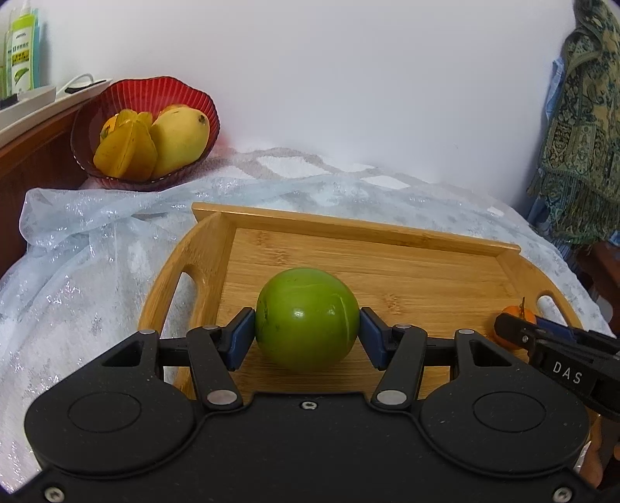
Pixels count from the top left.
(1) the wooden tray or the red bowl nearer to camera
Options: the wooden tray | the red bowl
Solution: the wooden tray
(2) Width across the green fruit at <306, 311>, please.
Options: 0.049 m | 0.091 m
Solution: 0.049 m
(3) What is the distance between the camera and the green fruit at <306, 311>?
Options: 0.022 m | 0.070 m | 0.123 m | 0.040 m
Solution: 0.123 m
